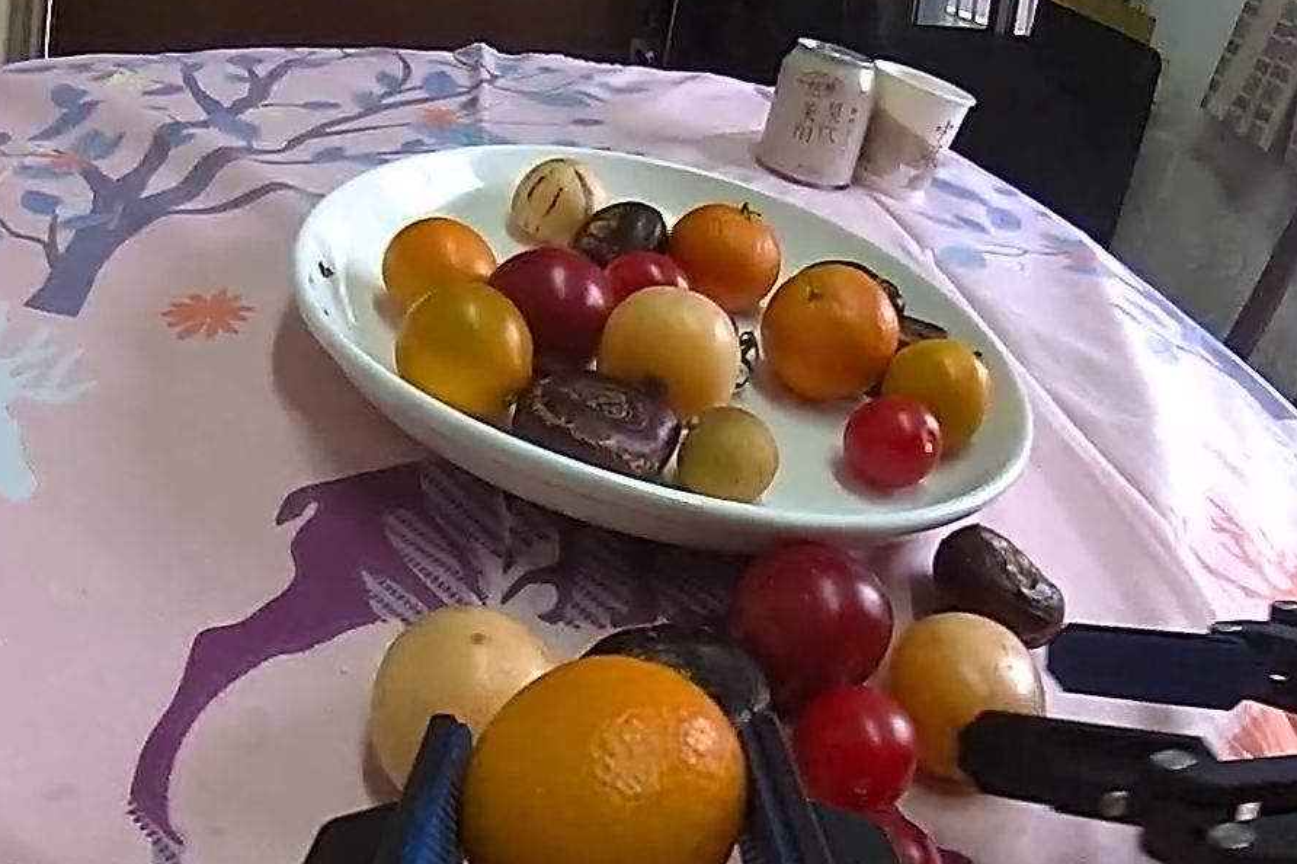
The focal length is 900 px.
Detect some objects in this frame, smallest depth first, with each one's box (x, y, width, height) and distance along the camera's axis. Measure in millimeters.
- yellow round fruit: [369, 607, 185, 181], 157 mm
- red cherry tomato: [791, 687, 126, 126], 173 mm
- red cherry tomato: [728, 541, 166, 173], 193 mm
- yellow round fruit: [596, 287, 147, 135], 249 mm
- red cherry tomato: [843, 397, 99, 95], 258 mm
- white plate: [294, 145, 737, 405], 290 mm
- red cherry tomato: [605, 252, 86, 55], 306 mm
- white can: [756, 39, 119, 149], 511 mm
- paper cup: [856, 61, 120, 132], 518 mm

